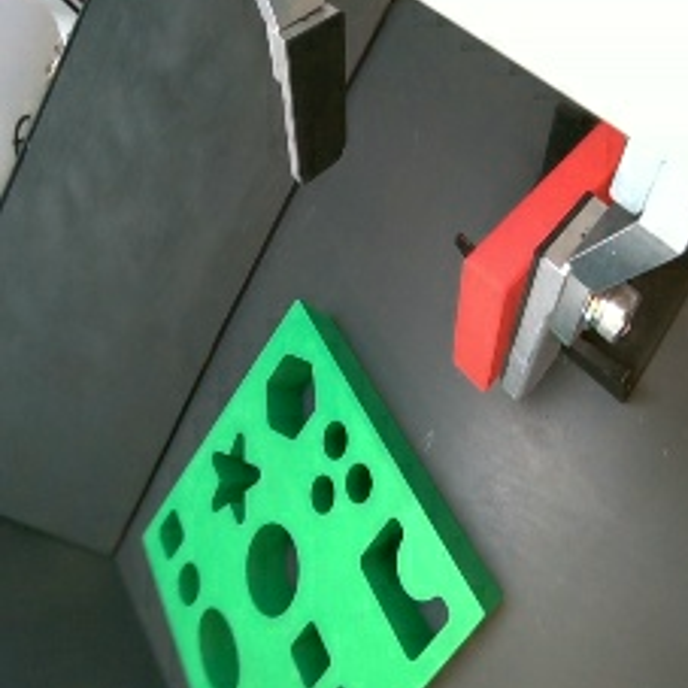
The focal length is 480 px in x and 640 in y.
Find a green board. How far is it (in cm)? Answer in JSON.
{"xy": [307, 571], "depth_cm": 35.3}
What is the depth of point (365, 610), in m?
0.327
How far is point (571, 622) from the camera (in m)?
0.312
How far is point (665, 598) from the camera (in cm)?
29.1
